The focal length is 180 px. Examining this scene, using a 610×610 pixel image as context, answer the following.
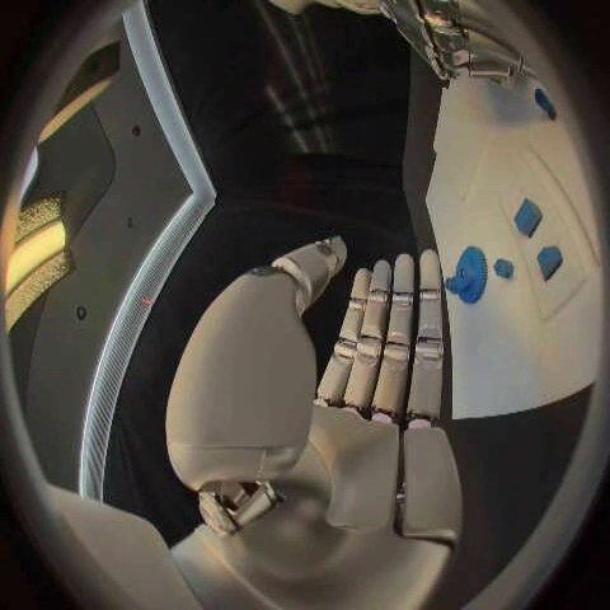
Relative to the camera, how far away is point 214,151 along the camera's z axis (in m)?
1.07

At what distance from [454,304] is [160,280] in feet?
5.29

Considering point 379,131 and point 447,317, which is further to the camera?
point 379,131

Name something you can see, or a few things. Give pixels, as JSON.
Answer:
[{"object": "gear", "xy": [468, 273]}]

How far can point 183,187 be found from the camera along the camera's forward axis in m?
1.09

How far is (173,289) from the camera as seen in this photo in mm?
1065

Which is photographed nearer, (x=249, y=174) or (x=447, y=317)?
(x=447, y=317)

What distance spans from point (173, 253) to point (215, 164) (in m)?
0.69

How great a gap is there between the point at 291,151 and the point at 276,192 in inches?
10.24

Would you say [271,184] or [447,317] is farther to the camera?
[271,184]

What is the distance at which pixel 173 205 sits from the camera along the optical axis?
1.06 metres

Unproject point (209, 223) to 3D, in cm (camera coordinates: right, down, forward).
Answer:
(-81.1, -53.9, 123.6)

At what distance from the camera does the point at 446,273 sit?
0.24 m

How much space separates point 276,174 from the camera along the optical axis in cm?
107.8

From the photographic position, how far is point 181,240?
1.14 meters

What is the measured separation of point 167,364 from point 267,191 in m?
1.19

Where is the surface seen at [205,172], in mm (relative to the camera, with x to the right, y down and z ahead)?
(-899, -935, 1201)

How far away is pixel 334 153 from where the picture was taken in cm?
83.9
